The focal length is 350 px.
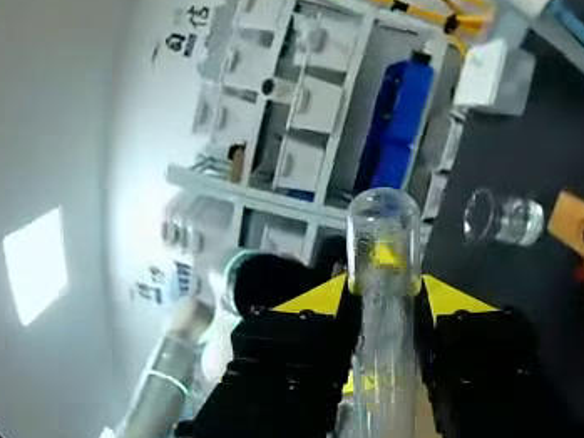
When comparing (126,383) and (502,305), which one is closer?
(502,305)

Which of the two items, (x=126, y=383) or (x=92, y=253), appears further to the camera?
(x=126, y=383)

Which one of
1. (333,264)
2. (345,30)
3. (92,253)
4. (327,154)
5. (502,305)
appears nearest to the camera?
(333,264)

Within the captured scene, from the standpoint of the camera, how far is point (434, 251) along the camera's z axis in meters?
0.682

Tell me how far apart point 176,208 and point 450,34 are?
1798mm

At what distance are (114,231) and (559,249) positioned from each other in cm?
300.1

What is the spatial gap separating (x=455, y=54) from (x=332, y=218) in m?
1.315

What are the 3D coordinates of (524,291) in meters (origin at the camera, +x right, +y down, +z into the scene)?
(0.276, 0.104, 0.363)

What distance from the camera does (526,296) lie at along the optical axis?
1.172 feet

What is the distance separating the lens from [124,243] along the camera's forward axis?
2739 millimetres

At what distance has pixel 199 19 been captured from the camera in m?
2.093

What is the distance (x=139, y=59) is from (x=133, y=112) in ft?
1.267

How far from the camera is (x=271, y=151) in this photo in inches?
88.56

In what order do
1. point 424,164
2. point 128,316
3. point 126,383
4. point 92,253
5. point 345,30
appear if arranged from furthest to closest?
point 126,383 → point 128,316 → point 92,253 → point 424,164 → point 345,30

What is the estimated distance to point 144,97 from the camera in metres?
2.319

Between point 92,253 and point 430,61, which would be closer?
point 430,61

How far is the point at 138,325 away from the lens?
3.049 meters

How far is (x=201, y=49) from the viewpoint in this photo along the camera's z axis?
2165 mm

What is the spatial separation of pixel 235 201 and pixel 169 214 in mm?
427

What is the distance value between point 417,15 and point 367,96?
79.6 centimetres

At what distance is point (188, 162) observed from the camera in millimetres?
2442

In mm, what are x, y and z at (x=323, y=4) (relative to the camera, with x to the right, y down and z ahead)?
(133, -1262, 1818)

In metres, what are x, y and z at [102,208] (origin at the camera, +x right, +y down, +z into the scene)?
(-1.595, -0.011, 2.653)
